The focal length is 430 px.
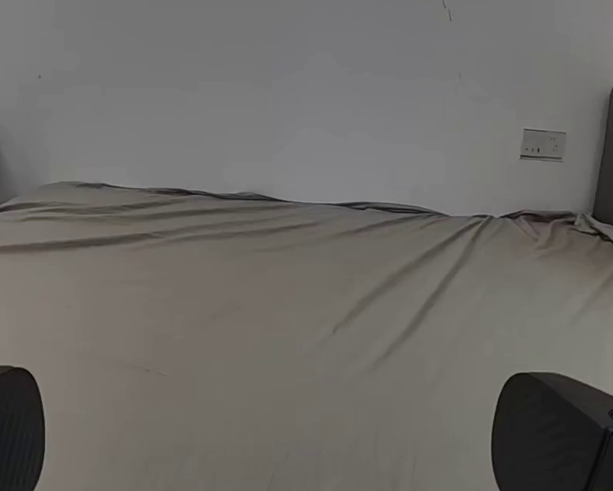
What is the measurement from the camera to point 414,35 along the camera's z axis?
1.194 m

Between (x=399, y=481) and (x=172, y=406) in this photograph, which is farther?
(x=172, y=406)

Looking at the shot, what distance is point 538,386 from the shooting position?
87 mm

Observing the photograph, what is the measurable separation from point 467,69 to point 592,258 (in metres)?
0.685

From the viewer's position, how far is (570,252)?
1.120m

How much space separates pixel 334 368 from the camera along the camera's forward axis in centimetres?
64.7

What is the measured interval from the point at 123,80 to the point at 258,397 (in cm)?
113.0

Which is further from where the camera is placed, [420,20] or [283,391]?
[420,20]

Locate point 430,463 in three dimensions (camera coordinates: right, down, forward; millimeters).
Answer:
(150, 267, 480)

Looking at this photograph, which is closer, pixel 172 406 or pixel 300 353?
pixel 172 406

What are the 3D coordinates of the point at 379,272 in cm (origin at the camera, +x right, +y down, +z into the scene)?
(16.2, 6.3, 96.1)

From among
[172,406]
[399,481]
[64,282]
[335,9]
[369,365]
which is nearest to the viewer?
[399,481]

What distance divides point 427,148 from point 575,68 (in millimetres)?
607

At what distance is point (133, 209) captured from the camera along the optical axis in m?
1.197

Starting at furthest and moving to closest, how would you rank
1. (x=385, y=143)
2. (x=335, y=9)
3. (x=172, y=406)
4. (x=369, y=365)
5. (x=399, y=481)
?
(x=385, y=143)
(x=335, y=9)
(x=369, y=365)
(x=172, y=406)
(x=399, y=481)

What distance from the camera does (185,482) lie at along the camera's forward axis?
429 millimetres

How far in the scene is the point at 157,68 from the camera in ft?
4.054

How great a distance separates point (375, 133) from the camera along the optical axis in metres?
1.315

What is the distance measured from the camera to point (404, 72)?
124.0 cm

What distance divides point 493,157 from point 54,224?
1.349 m

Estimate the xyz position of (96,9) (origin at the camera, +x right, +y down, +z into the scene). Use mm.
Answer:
(-686, -753, 1154)

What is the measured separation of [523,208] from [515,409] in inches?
59.05

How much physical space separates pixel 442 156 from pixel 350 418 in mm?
1015
